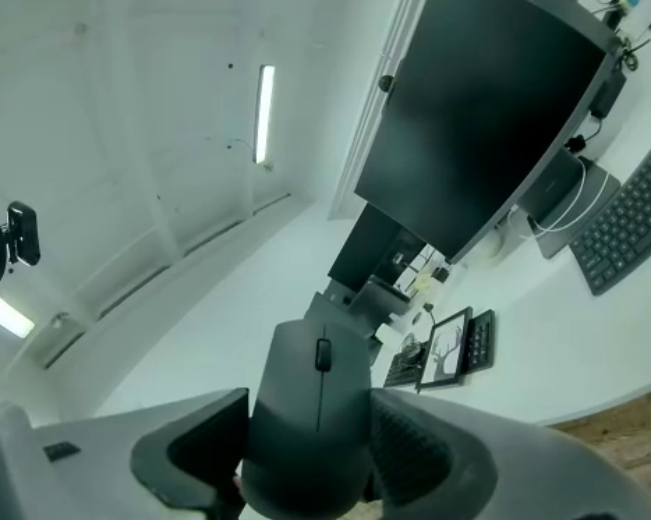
**Question:** Need to know how much deeper point (x=271, y=148) is than the slim scroll wheel seen at (x=322, y=354).
Options: 3.191 m | 1.959 m
**Answer:** 3.191 m

**Question:** In this picture, how far from the camera is point (x=481, y=398)?
Options: 0.480 m | 0.287 m | 0.172 m | 0.802 m
**Answer:** 0.287 m

**Question:** What distance separates point (x=424, y=403) from the camera?
Options: 0.044 m | 0.027 m | 0.073 m
**Answer:** 0.073 m

**Question:** Quick one: depth of the smooth dark grey mouse seen at (x=314, y=399)?
Options: 0.163 m | 0.087 m
**Answer:** 0.087 m

**Question:** whats closer to the camera point (x=315, y=287) or point (x=200, y=407)
Options: point (x=315, y=287) | point (x=200, y=407)
**Answer:** point (x=200, y=407)

**Question:** How far is point (x=445, y=233) from me, looking through this camera?
Options: 0.853 m | 0.460 m | 0.248 m | 0.134 m
**Answer:** 0.460 m

**Question:** How far from the smooth dark grey mouse seen at (x=314, y=399) is the slim scroll wheel seen at (x=322, y=354)?
Options: 0.022 m | 0.045 m | 0.011 m
**Answer:** 0.022 m

